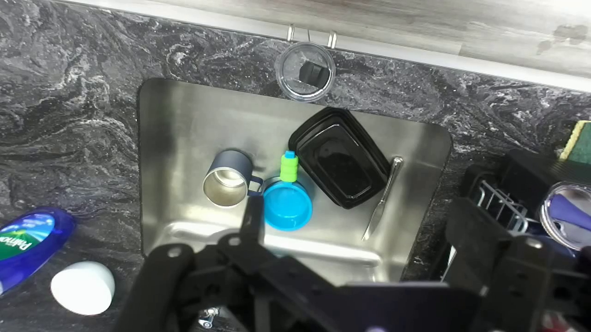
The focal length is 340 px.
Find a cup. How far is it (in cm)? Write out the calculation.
Position in the image: (228, 176)
Opposite edges: (203, 189), (252, 168)
Apparent size = √((252 − 203)² + (189 − 168)²) = 53 px
Physical size ≈ 11.0 cm
Depth = focal length × physical size ÷ apparent size = 340 × 11.0 ÷ 53 = 70.6 cm
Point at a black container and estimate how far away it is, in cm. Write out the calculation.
Position in the image: (343, 162)
Opposite edges: (309, 118), (372, 196)
Apparent size = √((372 − 309)² + (196 − 118)²) = 100 px
Physical size ≈ 21.4 cm
Depth = focal length × physical size ÷ apparent size = 340 × 21.4 ÷ 100 = 72.8 cm
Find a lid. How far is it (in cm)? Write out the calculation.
Position in the image: (304, 65)
Opposite edges: (284, 93), (327, 51)
Apparent size = √((327 − 284)² + (93 − 51)²) = 60 px
Physical size ≈ 8.7 cm
Depth = focal length × physical size ÷ apparent size = 340 × 8.7 ÷ 60 = 49.3 cm
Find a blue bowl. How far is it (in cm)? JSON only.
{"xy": [288, 202], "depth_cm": 77.3}
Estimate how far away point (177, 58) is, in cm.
52.1
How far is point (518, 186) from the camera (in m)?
0.511
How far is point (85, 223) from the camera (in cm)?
67.4
